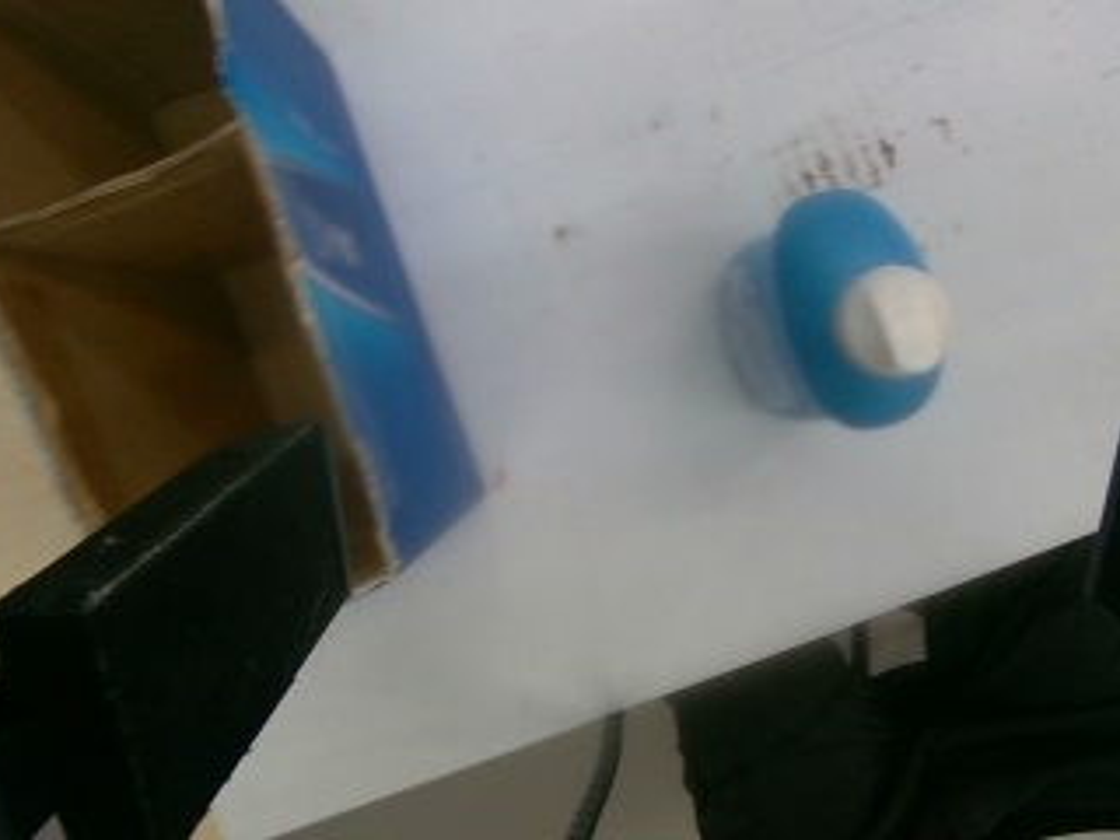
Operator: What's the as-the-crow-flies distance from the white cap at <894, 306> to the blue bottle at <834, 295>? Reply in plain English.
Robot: Estimated: 2.3 cm.
